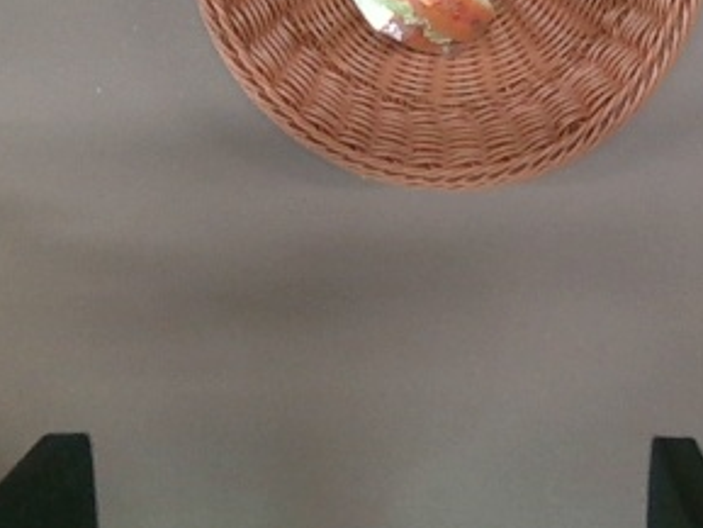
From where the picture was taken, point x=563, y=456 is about 67.9 cm away.
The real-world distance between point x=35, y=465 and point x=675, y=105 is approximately 51.6 cm.
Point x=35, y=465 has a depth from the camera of 14.4 cm.
